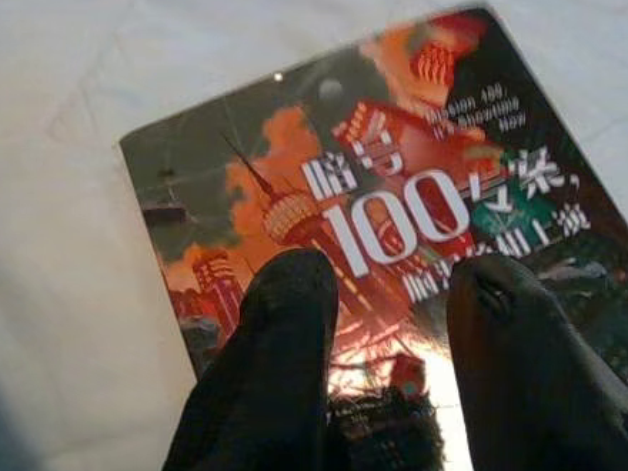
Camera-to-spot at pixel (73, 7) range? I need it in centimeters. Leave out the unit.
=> 22.5
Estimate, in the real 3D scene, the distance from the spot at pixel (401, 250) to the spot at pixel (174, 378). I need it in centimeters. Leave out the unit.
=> 6.8
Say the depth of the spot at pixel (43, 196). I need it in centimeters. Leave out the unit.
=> 18.7
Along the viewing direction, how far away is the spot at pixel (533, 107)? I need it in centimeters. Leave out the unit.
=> 16.3
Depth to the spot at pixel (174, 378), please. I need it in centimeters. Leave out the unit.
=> 15.5
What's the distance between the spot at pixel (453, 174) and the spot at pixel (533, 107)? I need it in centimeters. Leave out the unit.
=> 3.5
